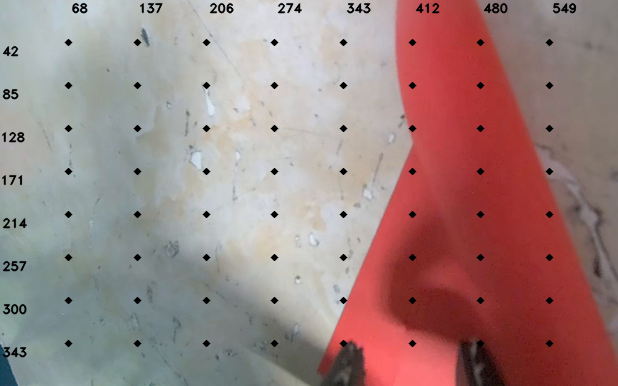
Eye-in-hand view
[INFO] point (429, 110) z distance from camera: 7.9 cm
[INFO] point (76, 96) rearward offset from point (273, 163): 8.4 cm
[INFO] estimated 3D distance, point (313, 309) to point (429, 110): 8.1 cm
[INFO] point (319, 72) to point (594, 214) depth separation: 3.7 cm
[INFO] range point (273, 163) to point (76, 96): 13.6 cm
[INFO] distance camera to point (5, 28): 24.5 cm
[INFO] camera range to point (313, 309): 13.4 cm
